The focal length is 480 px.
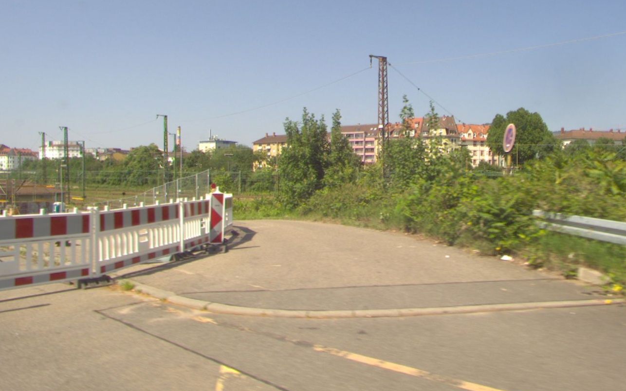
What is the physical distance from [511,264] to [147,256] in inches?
243

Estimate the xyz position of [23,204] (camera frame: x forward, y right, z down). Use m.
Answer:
(73.76, -41.66, 1.05)

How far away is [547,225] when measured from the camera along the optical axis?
740 centimetres

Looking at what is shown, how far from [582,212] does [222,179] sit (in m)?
31.5

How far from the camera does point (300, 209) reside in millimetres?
22249

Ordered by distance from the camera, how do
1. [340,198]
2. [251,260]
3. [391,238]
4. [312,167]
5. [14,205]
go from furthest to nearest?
[14,205] → [312,167] → [340,198] → [391,238] → [251,260]

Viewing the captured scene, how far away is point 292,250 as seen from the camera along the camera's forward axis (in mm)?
9994

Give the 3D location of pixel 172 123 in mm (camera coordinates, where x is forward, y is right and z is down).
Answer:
(73399, -20886, -10454)

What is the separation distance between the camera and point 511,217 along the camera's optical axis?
27.6 ft

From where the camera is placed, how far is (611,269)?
20.0ft

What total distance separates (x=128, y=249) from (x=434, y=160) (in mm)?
10394

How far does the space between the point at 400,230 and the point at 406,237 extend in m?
1.10

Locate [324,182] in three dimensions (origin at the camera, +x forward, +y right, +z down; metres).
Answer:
(24.22, 0.62, -0.65)

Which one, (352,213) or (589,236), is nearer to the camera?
(589,236)

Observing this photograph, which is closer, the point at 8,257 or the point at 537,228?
the point at 537,228

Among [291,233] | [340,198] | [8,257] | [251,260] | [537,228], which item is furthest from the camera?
[340,198]

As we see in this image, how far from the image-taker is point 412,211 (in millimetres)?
12263

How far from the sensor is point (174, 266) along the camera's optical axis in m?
8.53

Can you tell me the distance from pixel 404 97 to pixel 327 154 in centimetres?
747

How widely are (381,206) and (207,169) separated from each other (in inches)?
268

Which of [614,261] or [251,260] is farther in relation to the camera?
[251,260]

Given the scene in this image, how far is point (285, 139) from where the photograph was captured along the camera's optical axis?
82.1 feet

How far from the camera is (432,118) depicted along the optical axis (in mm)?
16771
